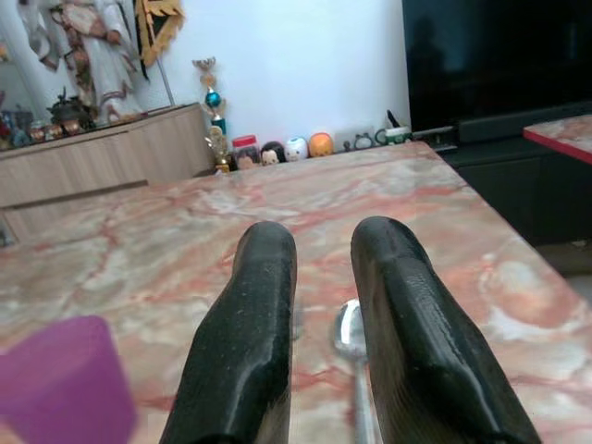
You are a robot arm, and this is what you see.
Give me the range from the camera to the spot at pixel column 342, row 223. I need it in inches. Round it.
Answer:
roughly 21 in
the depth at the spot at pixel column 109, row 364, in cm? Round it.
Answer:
roughly 24 cm
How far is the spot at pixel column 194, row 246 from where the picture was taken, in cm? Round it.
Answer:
roughly 57 cm
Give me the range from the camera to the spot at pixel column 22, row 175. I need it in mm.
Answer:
roughly 1186 mm
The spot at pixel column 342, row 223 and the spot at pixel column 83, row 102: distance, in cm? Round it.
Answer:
roughly 128 cm
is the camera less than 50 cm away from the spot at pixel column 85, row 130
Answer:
no
